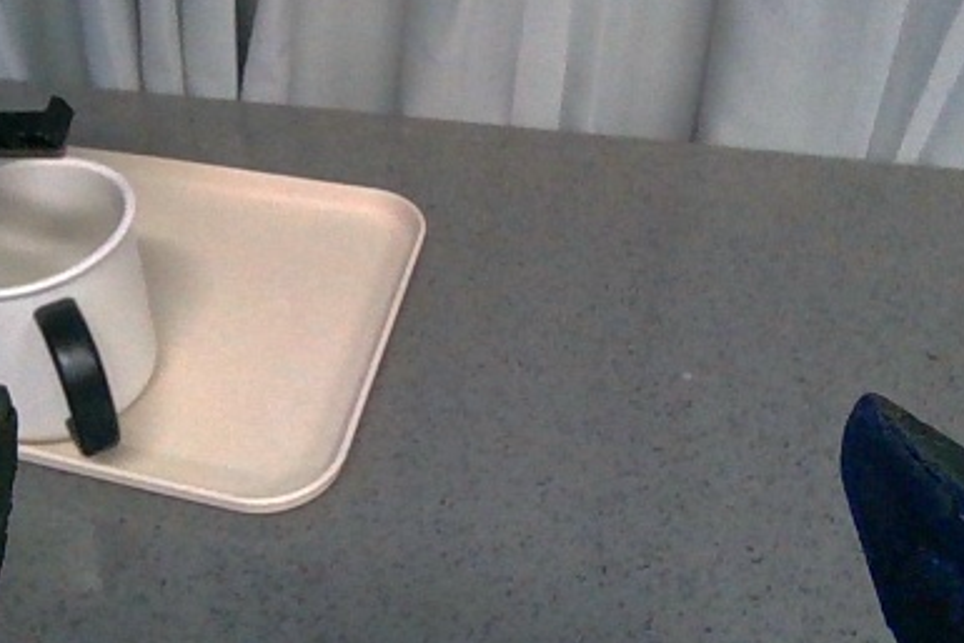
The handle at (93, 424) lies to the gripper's left.
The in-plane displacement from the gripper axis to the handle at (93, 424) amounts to 0.11 meters left and 0.20 meters down.
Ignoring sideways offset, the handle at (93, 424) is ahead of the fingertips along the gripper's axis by 0.21 meters.
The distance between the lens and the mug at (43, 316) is 0.38 meters.
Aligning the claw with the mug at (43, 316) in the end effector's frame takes 0.12 meters left and 0.16 meters down.
